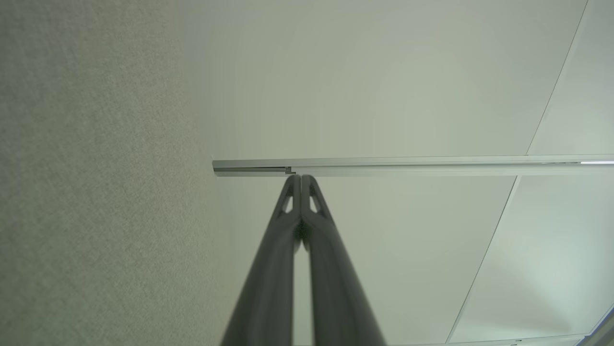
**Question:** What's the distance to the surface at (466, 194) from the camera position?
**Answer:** ~0.781 m

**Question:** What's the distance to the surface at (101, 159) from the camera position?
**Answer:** ~0.178 m

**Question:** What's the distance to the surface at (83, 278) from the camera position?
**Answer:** ~0.156 m

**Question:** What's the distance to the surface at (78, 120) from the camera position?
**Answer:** ~0.160 m

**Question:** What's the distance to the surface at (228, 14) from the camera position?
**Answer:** ~0.572 m

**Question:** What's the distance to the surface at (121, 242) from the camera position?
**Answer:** ~0.194 m

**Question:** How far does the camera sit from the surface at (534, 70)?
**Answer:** ~0.639 m

